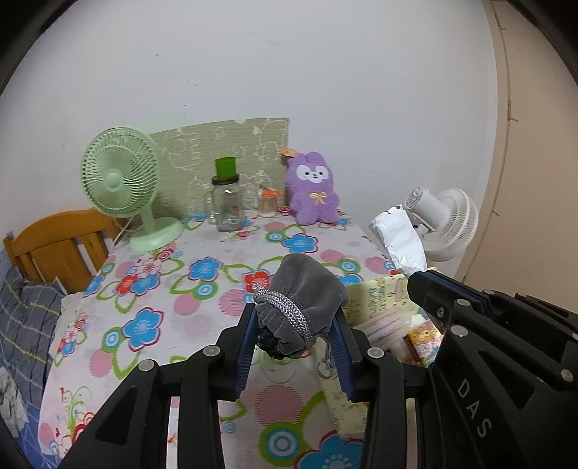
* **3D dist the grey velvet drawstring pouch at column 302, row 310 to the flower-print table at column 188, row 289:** 34 cm
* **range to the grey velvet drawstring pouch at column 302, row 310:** 10 cm
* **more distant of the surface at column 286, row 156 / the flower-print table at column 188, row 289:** the surface at column 286, row 156
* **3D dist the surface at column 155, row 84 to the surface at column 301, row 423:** 81 cm
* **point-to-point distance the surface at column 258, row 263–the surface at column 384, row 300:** 27 cm
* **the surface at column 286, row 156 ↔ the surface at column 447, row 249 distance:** 60 cm
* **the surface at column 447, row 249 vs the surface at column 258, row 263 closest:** the surface at column 258, row 263
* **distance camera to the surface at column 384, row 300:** 27 cm
